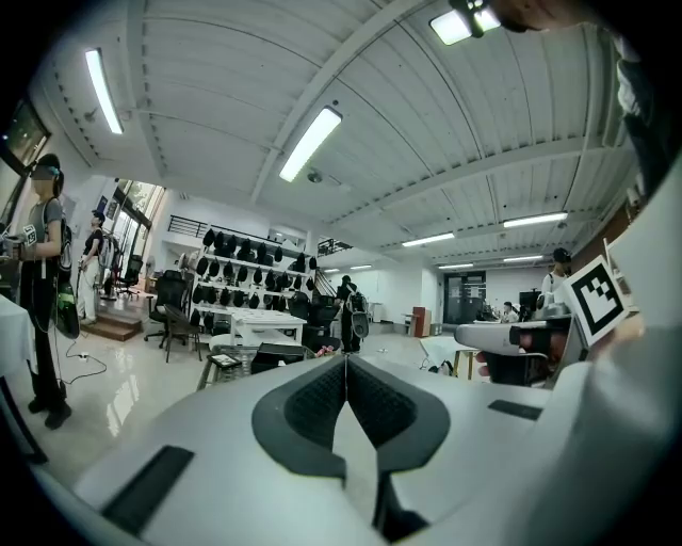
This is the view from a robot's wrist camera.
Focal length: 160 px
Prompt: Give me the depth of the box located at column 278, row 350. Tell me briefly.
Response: Roughly 80 cm from the viewpoint.

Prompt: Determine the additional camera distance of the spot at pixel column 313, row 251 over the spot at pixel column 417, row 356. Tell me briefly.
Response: Around 86 cm deeper.

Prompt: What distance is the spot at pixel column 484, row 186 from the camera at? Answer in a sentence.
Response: That's 187 cm.

